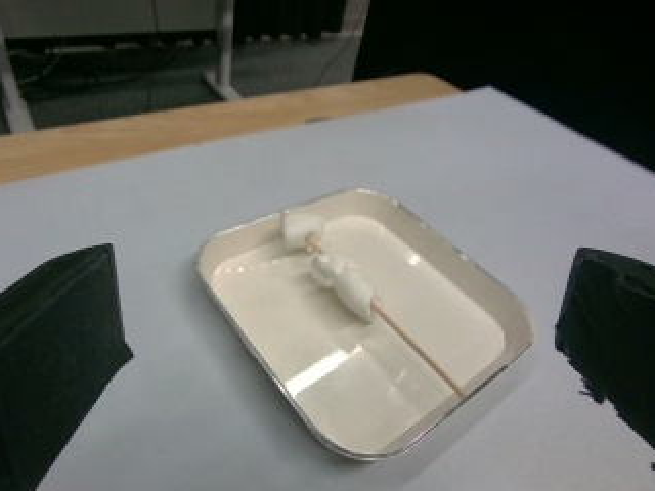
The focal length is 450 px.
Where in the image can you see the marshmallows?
(344, 283)

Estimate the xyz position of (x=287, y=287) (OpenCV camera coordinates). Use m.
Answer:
(-0.024, 0.024, 0.258)

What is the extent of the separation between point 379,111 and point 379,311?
0.277m

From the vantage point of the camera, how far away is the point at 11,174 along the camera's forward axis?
1.030 feet

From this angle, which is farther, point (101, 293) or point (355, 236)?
point (355, 236)

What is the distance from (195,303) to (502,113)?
0.426 metres

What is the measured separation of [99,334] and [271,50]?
2.335 metres

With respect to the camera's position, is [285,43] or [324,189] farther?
[285,43]

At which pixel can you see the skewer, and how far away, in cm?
(420,354), 22.1 cm

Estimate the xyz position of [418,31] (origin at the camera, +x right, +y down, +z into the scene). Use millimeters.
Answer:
(229, -543, 1142)

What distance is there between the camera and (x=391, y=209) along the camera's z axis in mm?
312

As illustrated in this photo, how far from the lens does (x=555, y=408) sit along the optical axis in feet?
0.778

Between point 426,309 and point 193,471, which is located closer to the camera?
point 193,471

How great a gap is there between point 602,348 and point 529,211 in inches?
12.65

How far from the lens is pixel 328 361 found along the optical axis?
227mm

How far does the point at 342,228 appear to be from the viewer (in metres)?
0.308

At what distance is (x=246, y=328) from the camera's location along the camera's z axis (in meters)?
0.231

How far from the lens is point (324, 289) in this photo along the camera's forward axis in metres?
0.263

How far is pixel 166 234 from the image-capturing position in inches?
10.72

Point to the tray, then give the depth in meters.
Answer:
(477,277), 0.276 meters
